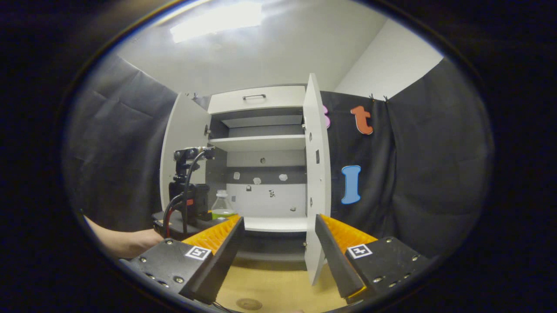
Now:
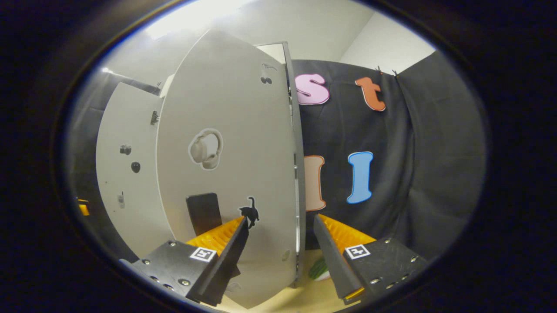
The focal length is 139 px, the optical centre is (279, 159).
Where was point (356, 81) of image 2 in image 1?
[351, 110]
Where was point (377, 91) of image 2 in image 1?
[367, 117]
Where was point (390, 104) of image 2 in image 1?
[377, 127]
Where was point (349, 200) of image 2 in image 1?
[343, 201]
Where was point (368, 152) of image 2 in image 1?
[357, 166]
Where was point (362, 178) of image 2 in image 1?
[352, 185]
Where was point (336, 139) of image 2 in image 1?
[333, 156]
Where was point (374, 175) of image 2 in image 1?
[362, 183]
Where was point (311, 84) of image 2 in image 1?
hidden
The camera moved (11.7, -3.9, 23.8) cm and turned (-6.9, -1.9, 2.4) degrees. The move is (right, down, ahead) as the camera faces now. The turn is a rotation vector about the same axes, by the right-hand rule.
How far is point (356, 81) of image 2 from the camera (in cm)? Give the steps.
In image 1: (351, 110)
Lens distortion: too large to triangulate
Estimated depth ≈ 62.9 cm
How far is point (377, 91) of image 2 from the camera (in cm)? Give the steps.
In image 1: (367, 117)
Lens distortion: too large to triangulate
Estimated depth ≈ 61.3 cm
